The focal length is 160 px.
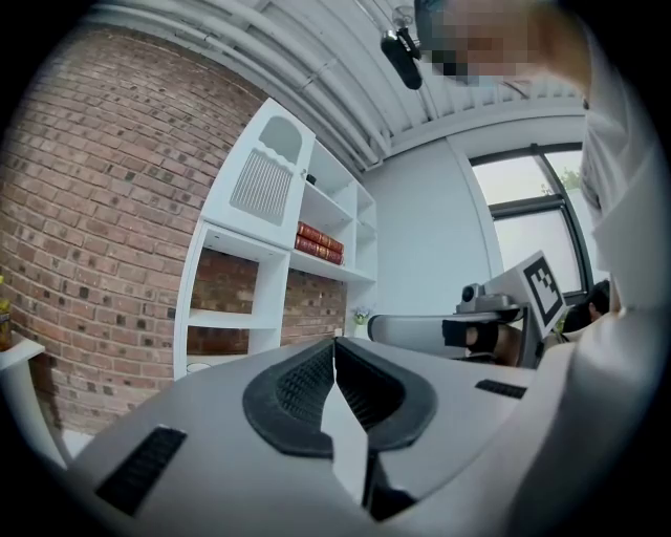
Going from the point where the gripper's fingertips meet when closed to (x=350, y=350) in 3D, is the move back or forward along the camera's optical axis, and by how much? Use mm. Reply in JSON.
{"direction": "back", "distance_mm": 26}

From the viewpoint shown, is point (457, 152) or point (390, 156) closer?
point (457, 152)

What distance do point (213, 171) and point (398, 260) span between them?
1298 millimetres

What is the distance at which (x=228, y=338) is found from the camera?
0.583 meters

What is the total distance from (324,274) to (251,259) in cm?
43.3

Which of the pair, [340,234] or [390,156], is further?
[390,156]

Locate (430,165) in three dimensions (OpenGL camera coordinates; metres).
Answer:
(0.906, 0.933, -1.210)

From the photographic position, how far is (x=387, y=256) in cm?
123.4

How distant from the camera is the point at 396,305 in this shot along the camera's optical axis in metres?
1.093

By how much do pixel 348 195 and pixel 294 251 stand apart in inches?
25.30

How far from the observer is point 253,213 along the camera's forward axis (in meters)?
0.437

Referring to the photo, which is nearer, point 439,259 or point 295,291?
point 295,291

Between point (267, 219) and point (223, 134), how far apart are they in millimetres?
686

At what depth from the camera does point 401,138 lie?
137.8cm

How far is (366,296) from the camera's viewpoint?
3.499 ft

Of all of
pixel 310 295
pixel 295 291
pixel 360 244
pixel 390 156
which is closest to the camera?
pixel 295 291

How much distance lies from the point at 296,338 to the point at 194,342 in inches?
20.72

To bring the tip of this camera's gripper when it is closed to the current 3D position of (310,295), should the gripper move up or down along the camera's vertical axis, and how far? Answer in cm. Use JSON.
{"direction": "down", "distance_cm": 14.4}

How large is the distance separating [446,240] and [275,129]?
1.224m

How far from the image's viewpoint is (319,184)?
39.73 inches

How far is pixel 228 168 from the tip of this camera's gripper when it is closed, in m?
0.527

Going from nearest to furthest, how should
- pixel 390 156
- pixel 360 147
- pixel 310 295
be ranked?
pixel 310 295 → pixel 360 147 → pixel 390 156

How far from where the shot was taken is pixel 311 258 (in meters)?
0.618

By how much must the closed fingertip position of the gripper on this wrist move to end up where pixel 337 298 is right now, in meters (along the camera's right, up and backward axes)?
(0.015, -0.207, -1.072)

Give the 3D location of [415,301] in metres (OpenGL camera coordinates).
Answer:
(0.576, -0.264, -1.028)

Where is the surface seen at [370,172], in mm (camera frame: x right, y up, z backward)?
(405, 1018, -1587)

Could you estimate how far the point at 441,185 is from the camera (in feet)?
3.637
